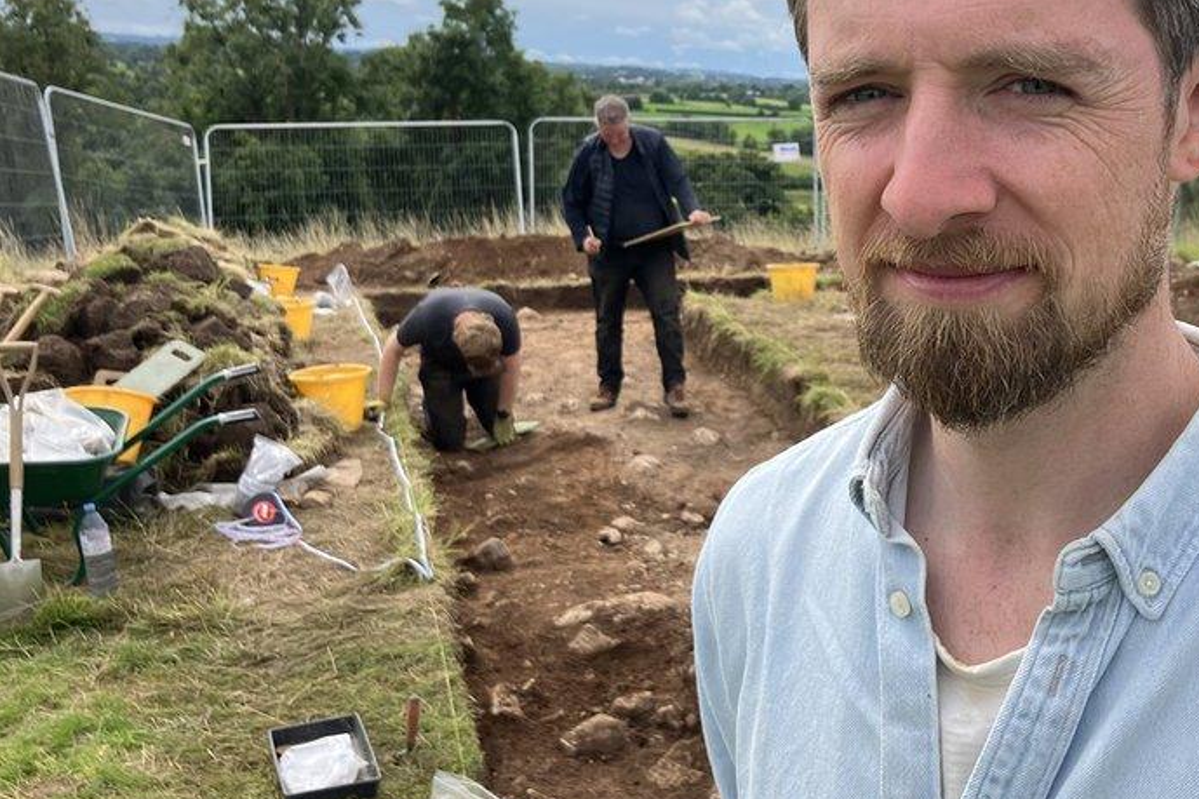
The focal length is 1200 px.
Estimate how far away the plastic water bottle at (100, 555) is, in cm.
438.7
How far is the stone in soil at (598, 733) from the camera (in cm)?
372.3
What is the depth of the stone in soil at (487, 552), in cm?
513.3
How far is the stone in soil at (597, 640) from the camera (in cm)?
430.1
